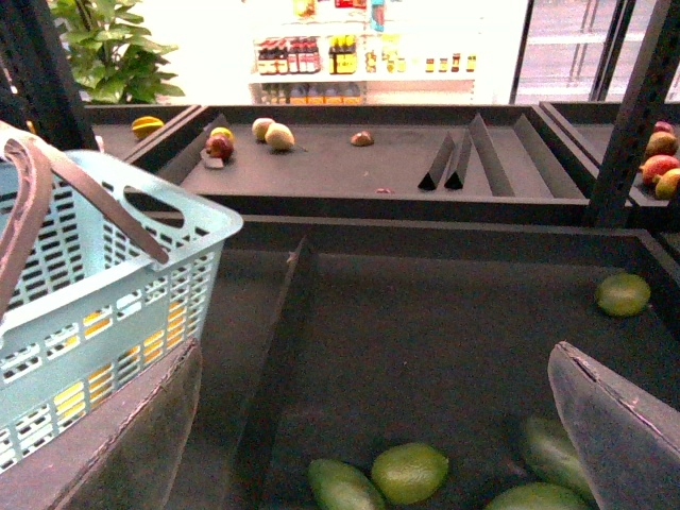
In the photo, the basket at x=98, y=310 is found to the left of the gripper.
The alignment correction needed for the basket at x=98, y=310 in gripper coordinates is 19 cm to the left and 12 cm down.
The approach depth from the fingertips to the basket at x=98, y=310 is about 17 cm.
